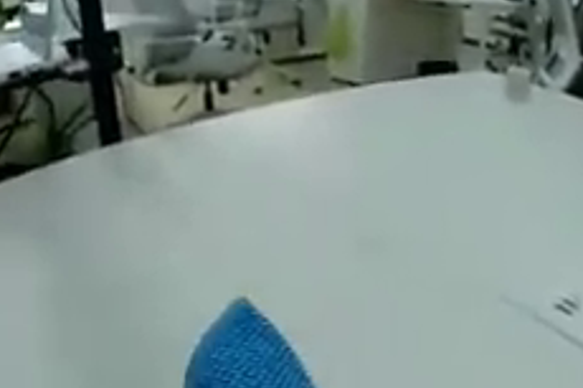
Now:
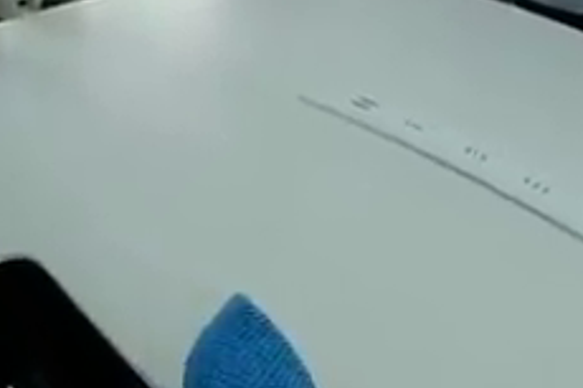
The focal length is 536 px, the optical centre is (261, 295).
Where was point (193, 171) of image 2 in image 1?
out of view
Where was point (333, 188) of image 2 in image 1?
out of view
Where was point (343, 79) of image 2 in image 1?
[534, 265]
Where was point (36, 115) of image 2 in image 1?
[223, 298]
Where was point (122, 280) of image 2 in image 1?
out of view
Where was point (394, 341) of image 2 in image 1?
out of view
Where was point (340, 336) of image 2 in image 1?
out of view
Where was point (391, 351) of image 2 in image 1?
out of view
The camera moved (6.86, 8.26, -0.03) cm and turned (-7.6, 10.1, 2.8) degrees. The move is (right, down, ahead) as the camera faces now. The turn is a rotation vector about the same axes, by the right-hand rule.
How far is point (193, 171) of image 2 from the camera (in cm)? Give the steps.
In image 1: out of view, so can't triangulate
Depth by eye: about 26.9 cm
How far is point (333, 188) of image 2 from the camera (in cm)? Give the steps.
In image 1: out of view, so can't triangulate
Depth by eye: about 25.9 cm
